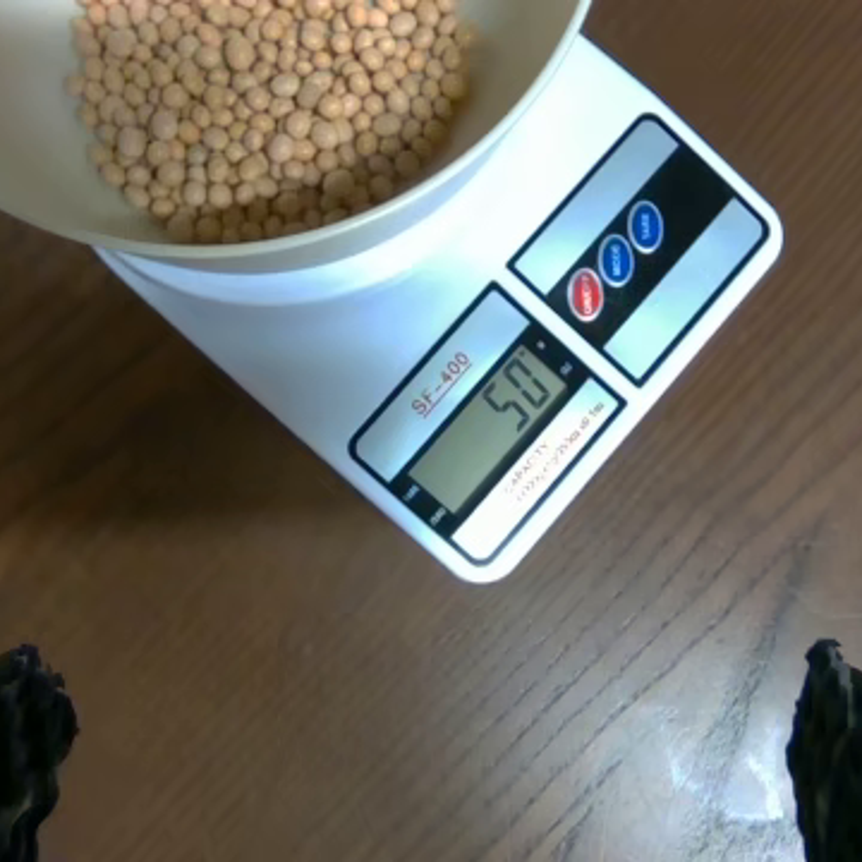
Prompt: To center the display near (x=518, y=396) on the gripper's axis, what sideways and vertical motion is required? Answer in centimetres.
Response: Aligning the claw with the display near (x=518, y=396) in the tool frame takes 2.5 cm right and 2.3 cm down.

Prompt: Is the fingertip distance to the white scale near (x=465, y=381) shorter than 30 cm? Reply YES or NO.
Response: YES

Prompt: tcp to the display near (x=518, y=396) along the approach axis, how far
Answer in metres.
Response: Along the tool axis, the display near (x=518, y=396) sits beyond the tool tip by 0.148 m.

